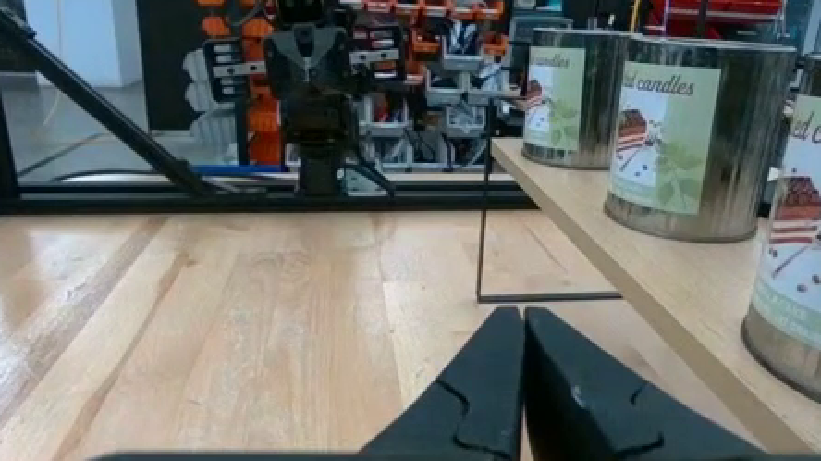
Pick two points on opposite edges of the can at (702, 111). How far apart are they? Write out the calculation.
Actual size ≈ 8.9 cm
Edge pixels: (685, 239), (712, 41)
Apparent size = √((712 − 685)² + (239 − 41)²) = 200 px
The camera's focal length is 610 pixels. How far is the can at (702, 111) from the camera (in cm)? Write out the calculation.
Depth = focal length × actual size / apparent size = 610 × 8.9 / 200 = 27.1 cm
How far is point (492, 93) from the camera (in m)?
2.460
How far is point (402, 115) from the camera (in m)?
2.391
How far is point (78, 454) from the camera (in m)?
0.335
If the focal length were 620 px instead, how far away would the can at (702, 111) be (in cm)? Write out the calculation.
Depth = focal length × actual size / apparent size = 620 × 8.9 / 200 = 27.6 cm
